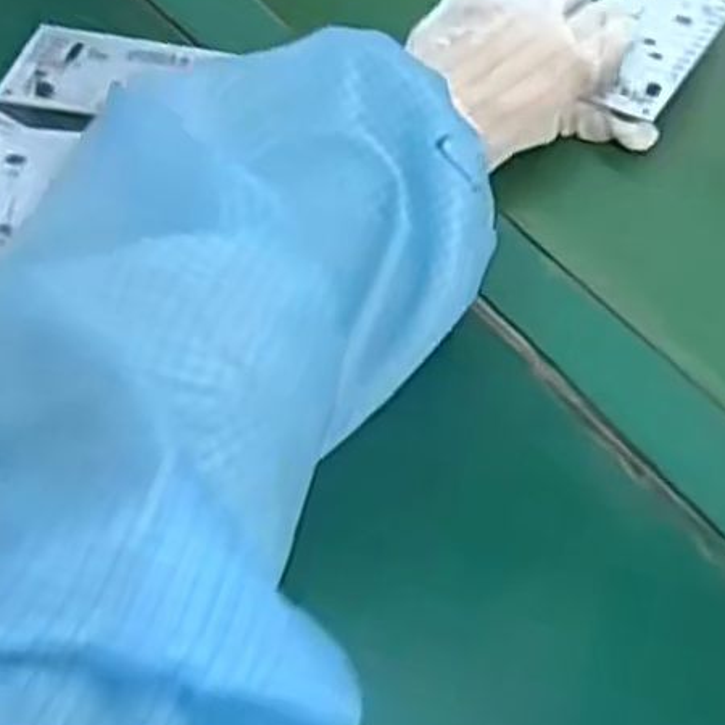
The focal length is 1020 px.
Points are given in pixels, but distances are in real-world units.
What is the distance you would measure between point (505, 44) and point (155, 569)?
0.953 feet

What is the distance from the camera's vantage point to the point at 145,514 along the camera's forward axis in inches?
9.28

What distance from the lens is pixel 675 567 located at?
0.39 meters

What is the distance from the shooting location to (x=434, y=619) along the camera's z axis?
15.88 inches

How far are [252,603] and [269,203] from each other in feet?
0.46

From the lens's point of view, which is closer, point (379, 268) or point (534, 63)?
point (379, 268)

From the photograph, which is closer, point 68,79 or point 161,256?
point 161,256

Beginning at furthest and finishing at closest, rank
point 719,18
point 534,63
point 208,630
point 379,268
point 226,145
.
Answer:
1. point 719,18
2. point 534,63
3. point 379,268
4. point 226,145
5. point 208,630

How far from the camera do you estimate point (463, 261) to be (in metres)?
0.39

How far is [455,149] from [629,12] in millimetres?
182

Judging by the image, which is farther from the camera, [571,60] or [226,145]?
[571,60]

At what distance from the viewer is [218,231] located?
31.9 cm

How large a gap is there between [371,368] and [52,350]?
0.449 ft

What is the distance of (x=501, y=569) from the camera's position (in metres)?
0.40

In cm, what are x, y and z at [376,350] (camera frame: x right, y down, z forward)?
(0.6, -0.5, 39.3)

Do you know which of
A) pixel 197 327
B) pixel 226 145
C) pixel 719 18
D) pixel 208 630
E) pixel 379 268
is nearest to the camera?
pixel 208 630

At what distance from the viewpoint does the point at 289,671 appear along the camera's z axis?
249 mm

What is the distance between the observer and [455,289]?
0.40m

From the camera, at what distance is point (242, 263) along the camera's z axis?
31.5 centimetres

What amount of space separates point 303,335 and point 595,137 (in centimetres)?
23.3

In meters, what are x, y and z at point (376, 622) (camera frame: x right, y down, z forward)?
(0.006, 0.099, 0.404)

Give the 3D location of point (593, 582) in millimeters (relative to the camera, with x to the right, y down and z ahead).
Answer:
(90, 85, 395)

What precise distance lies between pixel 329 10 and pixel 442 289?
0.35m
